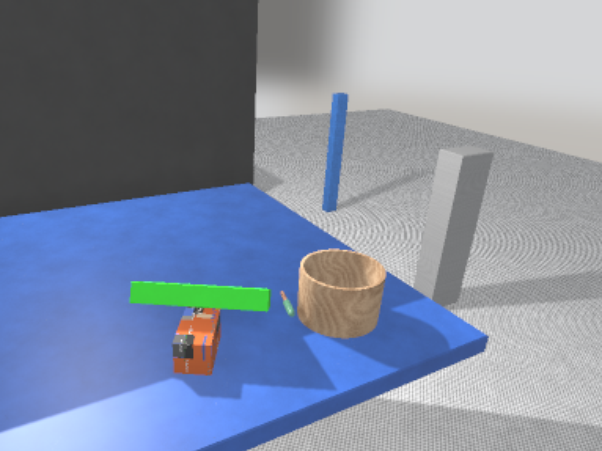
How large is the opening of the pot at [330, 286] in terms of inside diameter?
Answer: About 4.4 inches.
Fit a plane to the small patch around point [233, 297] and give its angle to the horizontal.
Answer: About 60°.
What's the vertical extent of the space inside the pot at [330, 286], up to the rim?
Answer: About 3.0 inches.
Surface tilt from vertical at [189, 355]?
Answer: About 0°.
